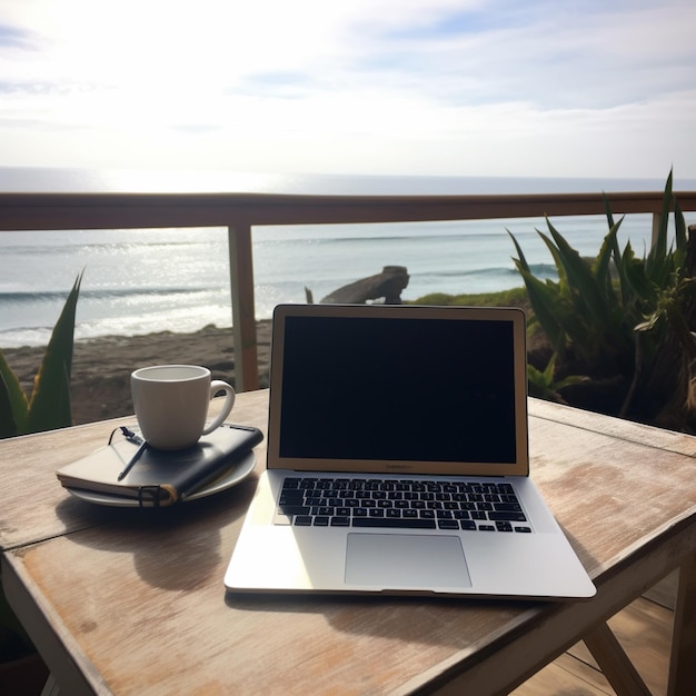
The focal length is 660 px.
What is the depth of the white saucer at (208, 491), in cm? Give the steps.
Opposite edges: (72, 495), (256, 458)
True size across the view: about 21.5 cm
Size in the image = sqrt((256 - 72)^2 + (495 - 458)^2) = 188 px
Depth = focal length * true size / size in the image = 660 * 21.5 / 188 = 75.5 cm
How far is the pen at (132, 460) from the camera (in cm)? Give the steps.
Opposite edges: (146, 442), (119, 481)
True size across the view: about 5.7 cm
Size in the image = sqrt((146 - 119)^2 + (481 - 442)^2) = 47 px
Depth = focal length * true size / size in the image = 660 * 5.7 / 47 = 80.0 cm
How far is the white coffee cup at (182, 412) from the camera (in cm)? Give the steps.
Opposite edges: (131, 399), (235, 399)
True size across the view: about 12.7 cm
Size in the image = 235 - 131 = 104 px
Depth = focal length * true size / size in the image = 660 * 12.7 / 104 = 80.6 cm
